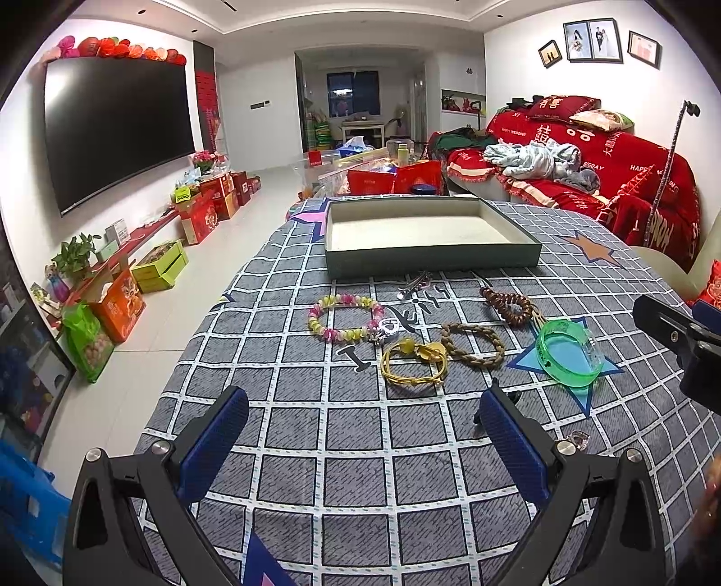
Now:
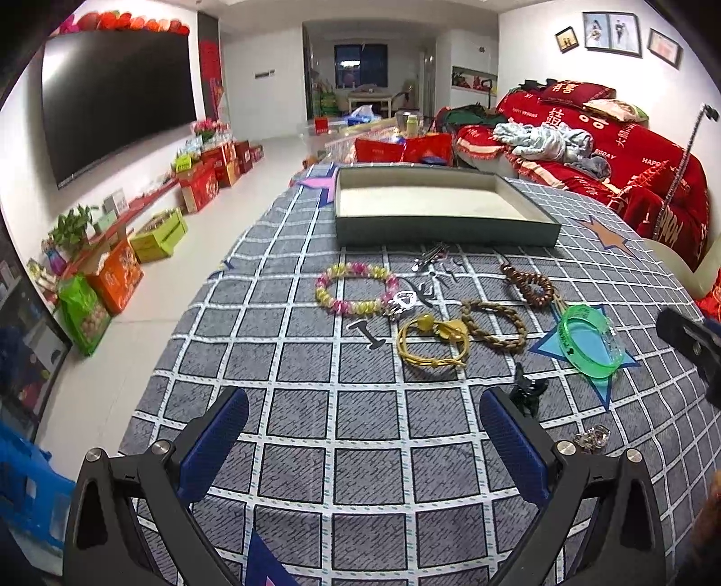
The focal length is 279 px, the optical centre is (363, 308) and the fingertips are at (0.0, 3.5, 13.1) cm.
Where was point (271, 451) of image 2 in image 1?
[268, 461]
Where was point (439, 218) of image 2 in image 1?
[423, 248]
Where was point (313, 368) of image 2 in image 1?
[306, 389]
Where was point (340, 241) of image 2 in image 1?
[331, 274]
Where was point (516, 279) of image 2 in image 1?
[495, 301]
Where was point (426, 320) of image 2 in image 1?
[407, 343]
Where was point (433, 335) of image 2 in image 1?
[414, 357]
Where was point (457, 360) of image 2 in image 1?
[436, 378]
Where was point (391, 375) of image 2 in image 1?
[375, 393]
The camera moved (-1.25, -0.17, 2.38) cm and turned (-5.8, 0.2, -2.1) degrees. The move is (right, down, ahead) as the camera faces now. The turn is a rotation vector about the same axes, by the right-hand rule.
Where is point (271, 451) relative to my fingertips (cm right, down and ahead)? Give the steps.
In image 1: (268, 461)
Lens distortion: too large to triangulate
Depth by eye ≈ 14.2 cm
Right of the camera ≈ -5.5 cm
Down from the camera ≈ 8.4 cm
Offset = (right, down, depth) - fingertips = (-5.5, 8.4, 14.2) - (0.0, 3.5, 13.1) = (-5.5, 4.9, 1.1) cm
Would the fingertips close on that exact spot? no
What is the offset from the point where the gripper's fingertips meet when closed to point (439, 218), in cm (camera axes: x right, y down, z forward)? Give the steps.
In image 1: (423, 248)
Lens distortion: too large to triangulate
Depth by eye ≈ 27.7 cm
Right of the camera ≈ 8.0 cm
Down from the camera ≈ -9.5 cm
Offset = (right, down, depth) - fingertips = (8.0, -9.5, 27.7) - (0.0, 3.5, 13.1) = (8.0, -13.0, 14.6) cm
Would the fingertips close on that exact spot? no
